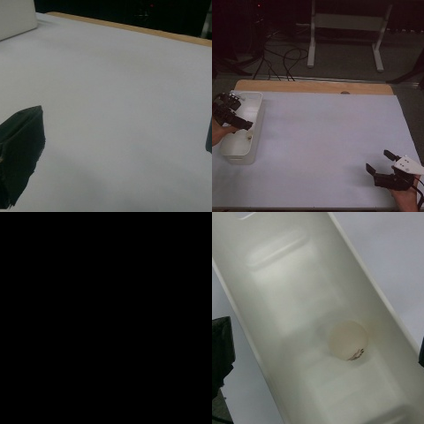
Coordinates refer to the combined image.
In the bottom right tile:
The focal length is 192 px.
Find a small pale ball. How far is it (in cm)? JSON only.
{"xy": [347, 340], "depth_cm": 20.8}
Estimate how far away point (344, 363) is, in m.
0.210
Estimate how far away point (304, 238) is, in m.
0.236
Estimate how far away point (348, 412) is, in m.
0.202
